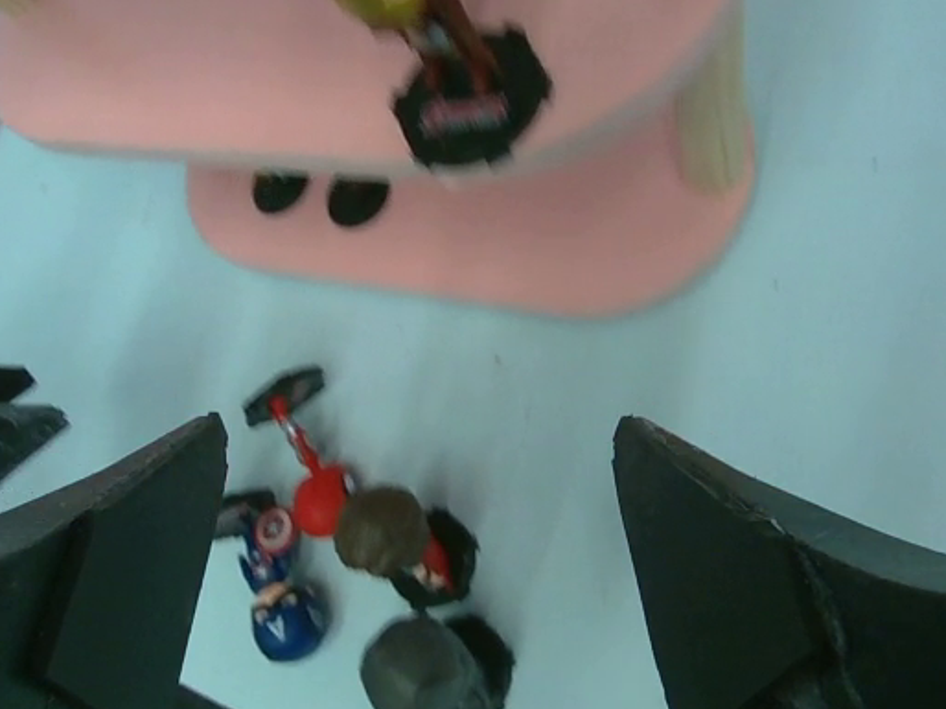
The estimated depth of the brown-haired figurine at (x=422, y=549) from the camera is 35.6 cm.
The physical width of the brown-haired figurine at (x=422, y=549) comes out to 3.8 cm.
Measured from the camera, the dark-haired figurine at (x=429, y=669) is 31.0 cm away.
